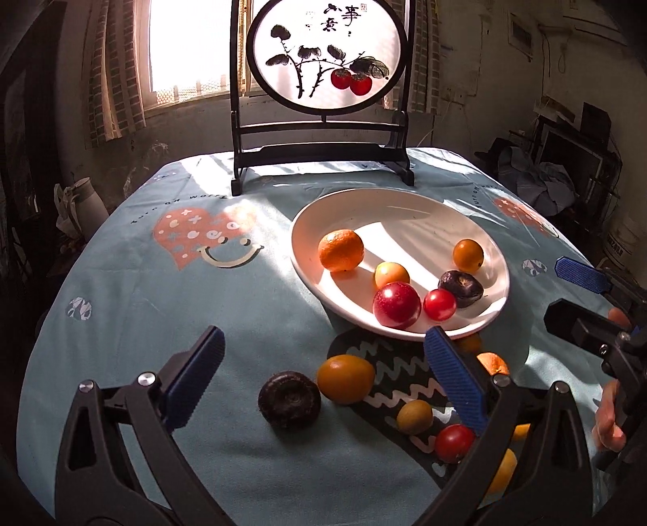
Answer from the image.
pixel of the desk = [142, 307]
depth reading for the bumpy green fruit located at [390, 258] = not found
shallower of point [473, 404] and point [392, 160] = point [473, 404]
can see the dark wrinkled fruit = yes
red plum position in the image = [396, 304]
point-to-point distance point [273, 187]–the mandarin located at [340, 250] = 24.1 centimetres
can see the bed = no
